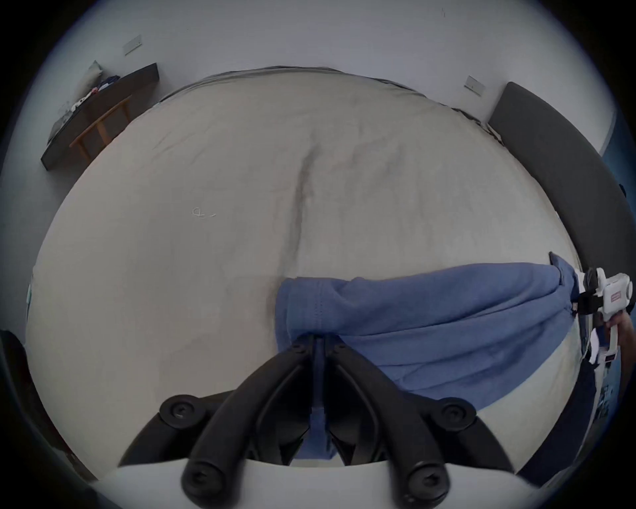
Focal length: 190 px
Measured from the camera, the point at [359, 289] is five inches away.
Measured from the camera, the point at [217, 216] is six inches away.
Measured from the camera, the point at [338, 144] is nine inches away.
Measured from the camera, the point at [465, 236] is seven inches away.
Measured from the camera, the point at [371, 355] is four inches away.
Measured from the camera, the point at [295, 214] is seven inches away.
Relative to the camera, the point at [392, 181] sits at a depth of eight inches.
